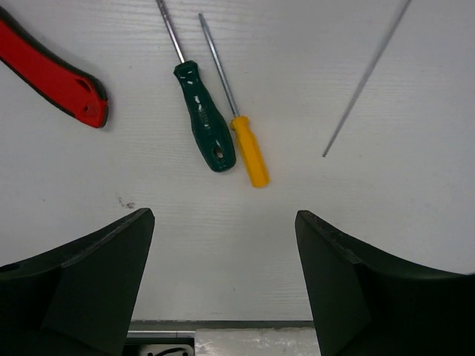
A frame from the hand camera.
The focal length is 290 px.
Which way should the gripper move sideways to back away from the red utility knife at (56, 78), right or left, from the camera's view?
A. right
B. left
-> A
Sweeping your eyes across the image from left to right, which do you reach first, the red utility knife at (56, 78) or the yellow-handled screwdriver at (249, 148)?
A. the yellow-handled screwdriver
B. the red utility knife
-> B
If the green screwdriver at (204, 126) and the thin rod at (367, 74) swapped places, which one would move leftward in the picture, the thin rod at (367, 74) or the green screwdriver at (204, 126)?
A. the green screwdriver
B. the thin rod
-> B
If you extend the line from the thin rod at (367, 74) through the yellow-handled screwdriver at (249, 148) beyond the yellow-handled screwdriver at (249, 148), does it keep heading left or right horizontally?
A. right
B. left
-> B
